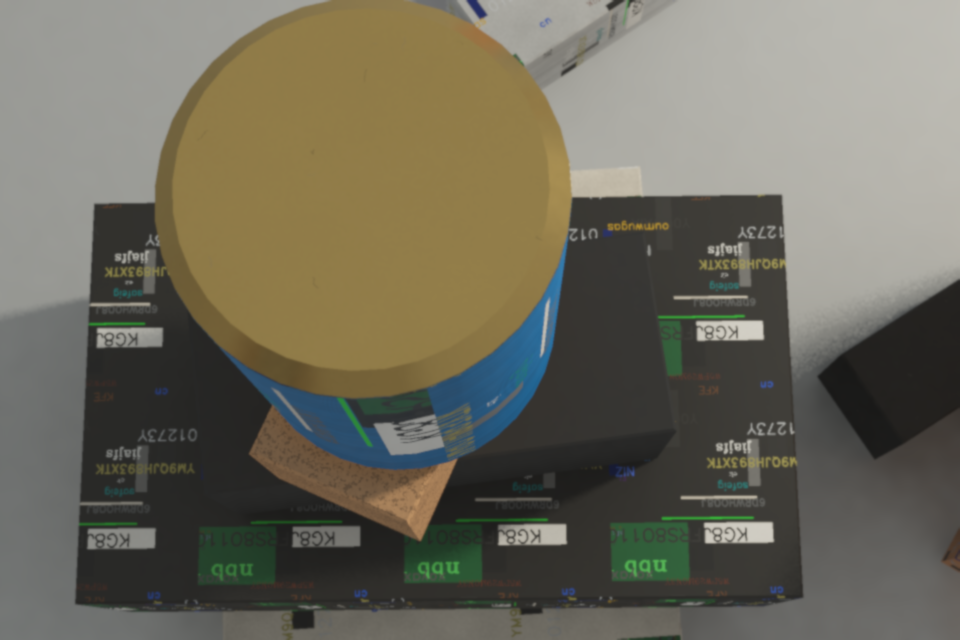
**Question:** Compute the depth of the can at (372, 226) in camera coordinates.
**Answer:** around 26.8 cm

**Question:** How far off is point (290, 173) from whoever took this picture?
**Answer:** around 27.0 cm

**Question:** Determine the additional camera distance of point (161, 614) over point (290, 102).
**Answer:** around 30.3 cm

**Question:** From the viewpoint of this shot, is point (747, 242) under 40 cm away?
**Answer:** no

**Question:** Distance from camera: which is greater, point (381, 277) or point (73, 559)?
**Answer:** point (73, 559)

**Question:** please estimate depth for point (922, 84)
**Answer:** around 61.6 cm

